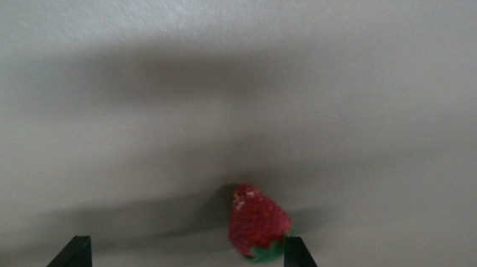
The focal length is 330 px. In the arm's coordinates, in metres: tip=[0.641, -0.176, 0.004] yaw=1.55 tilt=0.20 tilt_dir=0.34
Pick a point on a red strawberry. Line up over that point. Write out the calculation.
Red strawberry: at (260, 224)
Spot straight below the gripper: (188, 237)
Offset right in the image ≈ 0.032 m
Offset up in the image ≈ 0.021 m
Image right, in the arm's axes = (cos(yaw), sin(yaw)) = (cos(1.55), sin(1.55)) = (0.021, 1.000)
Image up, in the arm's axes = (-sin(yaw), cos(yaw)) = (-1.000, 0.021)
Move = offset right × image right + offset up × image up = 0.032 × (0.021, 1.000) + 0.021 × (-1.000, 0.021) = (-0.020, 0.032) m
New position = tip + move = (0.641, -0.176) + (-0.020, 0.032) = (0.621, -0.144) m
Length of the move = √((-0.020)² + 0.032²) = 0.038 m
Lined up to begin with (within 0.02 m)? 0.038 ≥ 0.02, so no
